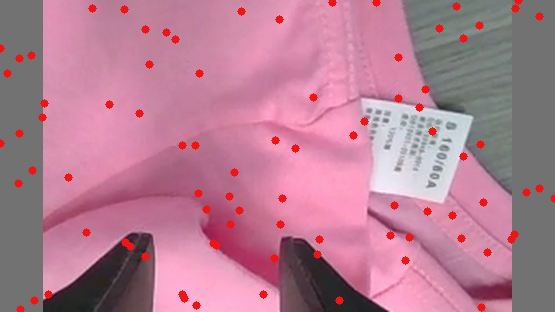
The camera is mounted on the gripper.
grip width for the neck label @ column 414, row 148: 3 centimeters
